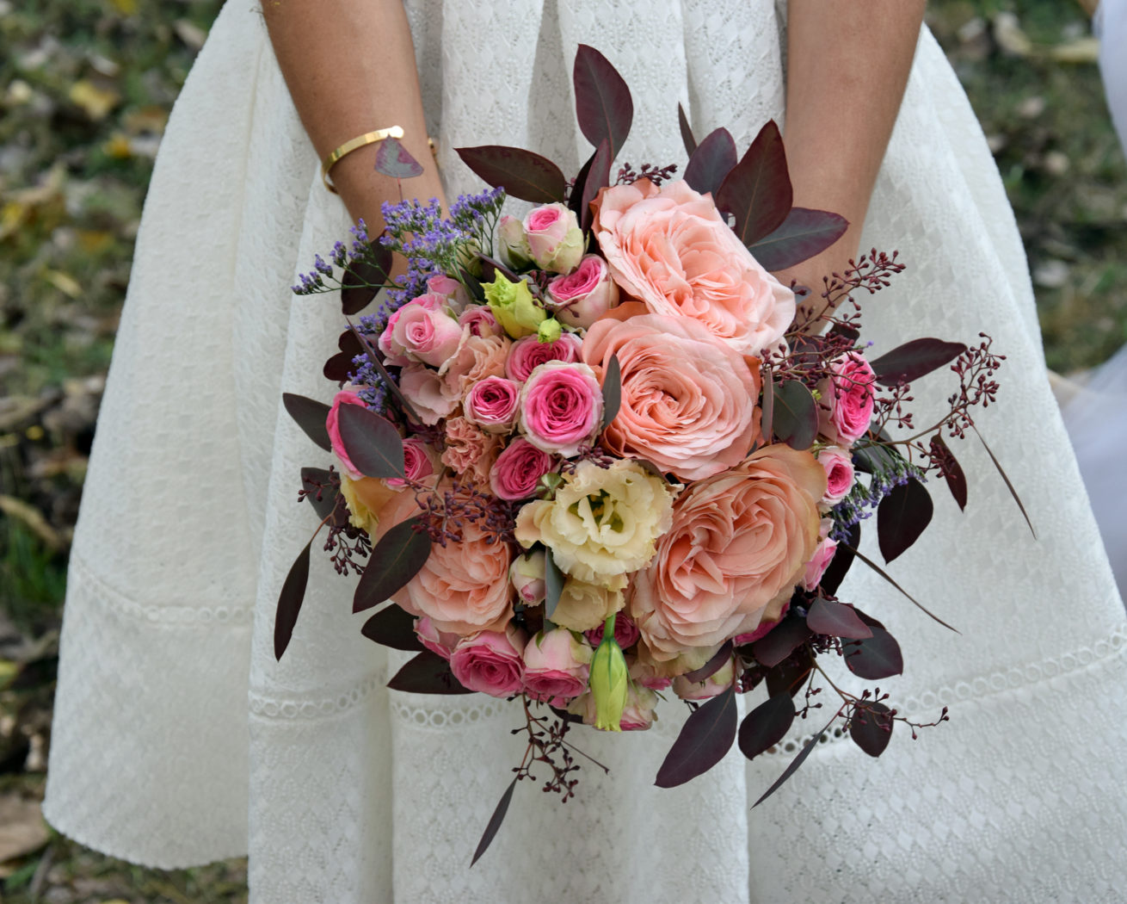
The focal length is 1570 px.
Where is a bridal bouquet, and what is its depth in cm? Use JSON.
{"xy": [625, 448], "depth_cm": 64.1}
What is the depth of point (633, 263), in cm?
65.9
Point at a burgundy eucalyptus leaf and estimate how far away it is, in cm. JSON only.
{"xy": [759, 187], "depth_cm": 68.9}
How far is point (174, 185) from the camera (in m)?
1.040
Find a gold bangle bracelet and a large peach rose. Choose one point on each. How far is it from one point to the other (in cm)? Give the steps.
Gold bangle bracelet: pixel (353, 146), depth ≈ 82.3 cm
Large peach rose: pixel (729, 551), depth ≈ 64.6 cm
Difference in the image plane ≈ 26.9 cm
Depth difference = 82.3 - 64.6 = 17.7 cm
Total distance = sqrt(difference in the image plane^2 + depth difference^2) = sqrt(26.9^2 + 17.7^2) = 32.2 cm
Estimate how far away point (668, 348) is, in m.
0.635
